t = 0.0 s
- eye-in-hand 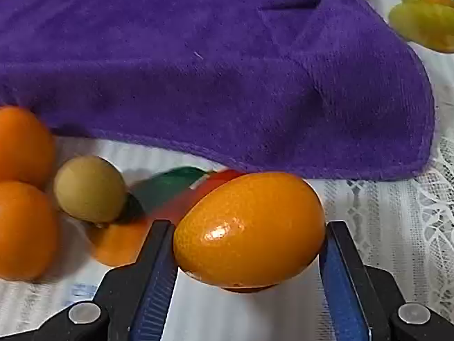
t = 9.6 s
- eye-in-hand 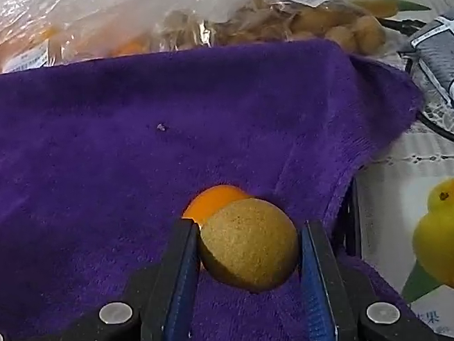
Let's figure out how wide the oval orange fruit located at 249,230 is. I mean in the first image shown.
4.0 cm.
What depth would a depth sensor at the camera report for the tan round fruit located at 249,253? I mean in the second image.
10.2 cm.
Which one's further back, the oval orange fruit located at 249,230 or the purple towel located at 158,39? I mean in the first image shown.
The purple towel.
